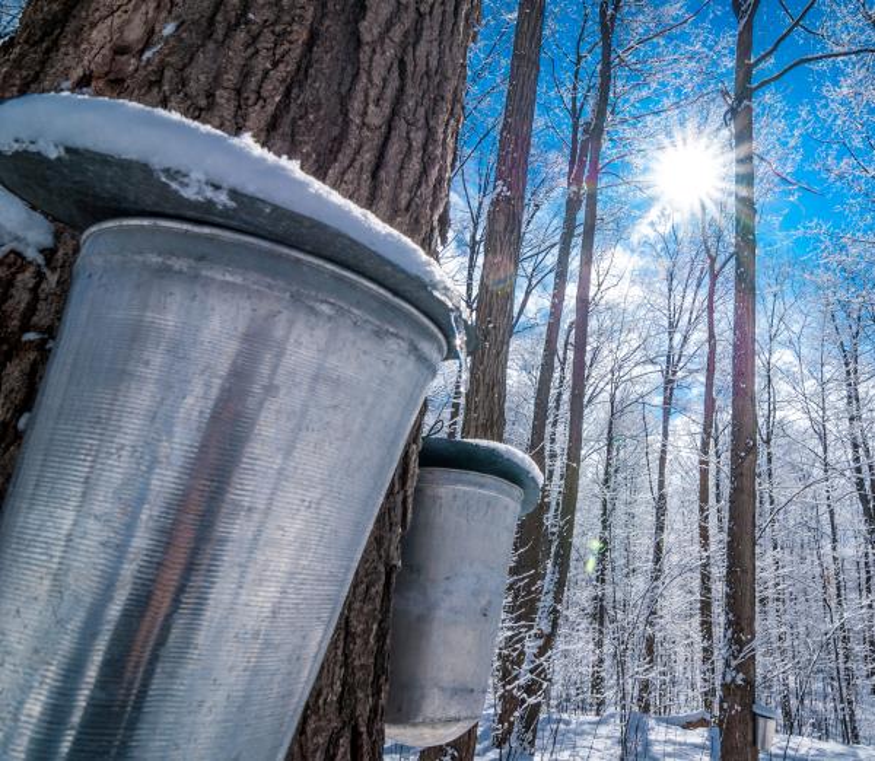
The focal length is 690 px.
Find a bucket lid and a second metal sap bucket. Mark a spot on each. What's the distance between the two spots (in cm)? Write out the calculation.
Bucket lid: pixel (486, 464), depth ≈ 68.2 cm
Second metal sap bucket: pixel (454, 585), depth ≈ 66.4 cm
Difference in the image plane ≈ 11.8 cm
Depth difference = 68.2 − 66.4 = 1.8 cm
Straight-line distance = √(difference in the image plane² + depth difference²) = √(11.8² + 1.8²) = 11.9 cm
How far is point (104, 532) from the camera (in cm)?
37.7
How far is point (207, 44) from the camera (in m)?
0.565
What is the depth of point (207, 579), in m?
0.383
